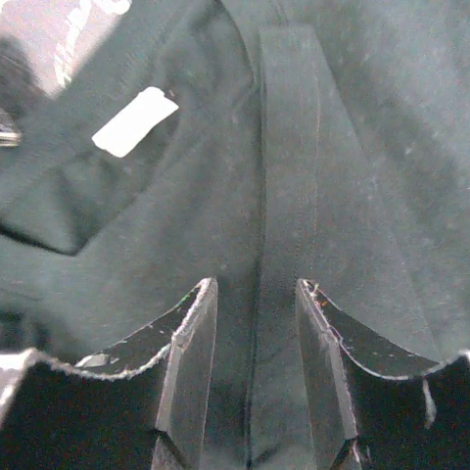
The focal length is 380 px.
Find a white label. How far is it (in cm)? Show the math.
Position in the image: (150, 108)
Edge pixels: (105, 150), (164, 96)
Size in the image = sqrt((164 - 105)^2 + (150 - 96)^2) = 80 px
Actual size: about 3.4 cm
Distance from the camera = focal length * actual size / size in the image = 380 * 3.4 / 80 = 16.1 cm
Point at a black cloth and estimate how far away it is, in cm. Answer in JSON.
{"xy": [363, 147], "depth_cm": 16.6}
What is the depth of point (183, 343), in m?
0.089
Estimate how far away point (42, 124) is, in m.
0.161
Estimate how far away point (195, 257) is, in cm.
16.0
